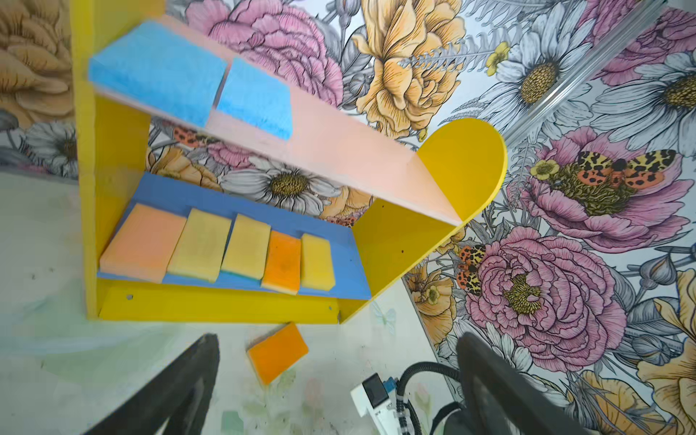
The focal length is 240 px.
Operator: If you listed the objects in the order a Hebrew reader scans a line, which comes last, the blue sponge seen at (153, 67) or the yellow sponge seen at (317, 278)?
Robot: the blue sponge
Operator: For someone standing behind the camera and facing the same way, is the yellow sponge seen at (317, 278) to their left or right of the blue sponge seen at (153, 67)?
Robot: right
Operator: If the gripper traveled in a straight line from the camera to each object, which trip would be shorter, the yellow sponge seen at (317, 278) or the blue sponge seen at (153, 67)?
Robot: the blue sponge
